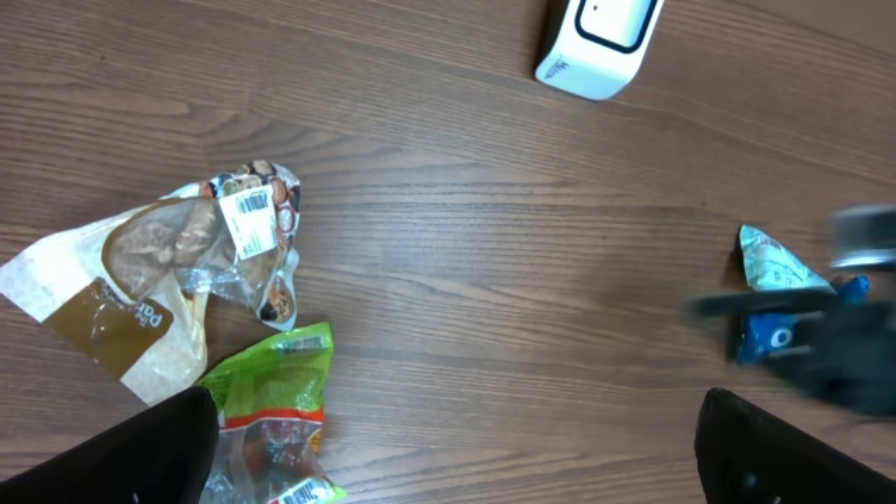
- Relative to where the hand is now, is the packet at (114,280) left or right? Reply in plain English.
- Pretty sure it's left.
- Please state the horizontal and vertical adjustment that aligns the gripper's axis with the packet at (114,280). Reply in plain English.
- You'd move 24.9 cm left and 9.2 cm down.
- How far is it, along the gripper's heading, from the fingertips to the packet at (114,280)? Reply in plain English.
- Looks like 22.0 cm.
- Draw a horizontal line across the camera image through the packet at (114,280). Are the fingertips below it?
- Yes.
